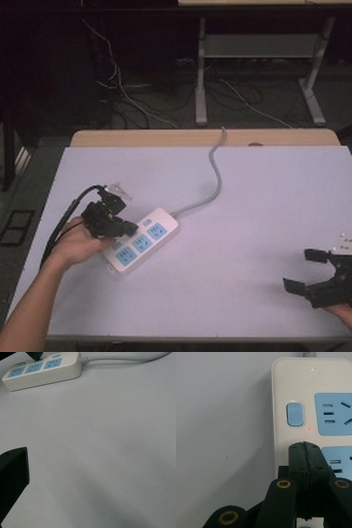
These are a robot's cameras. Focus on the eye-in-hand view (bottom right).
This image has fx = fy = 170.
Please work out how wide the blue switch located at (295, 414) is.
It measures about 1.2 cm.
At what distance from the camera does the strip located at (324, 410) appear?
Close to 12.8 cm.
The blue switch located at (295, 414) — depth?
It's 12.6 cm away.
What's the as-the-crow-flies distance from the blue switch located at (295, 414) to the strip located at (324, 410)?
It's about 2.2 cm.
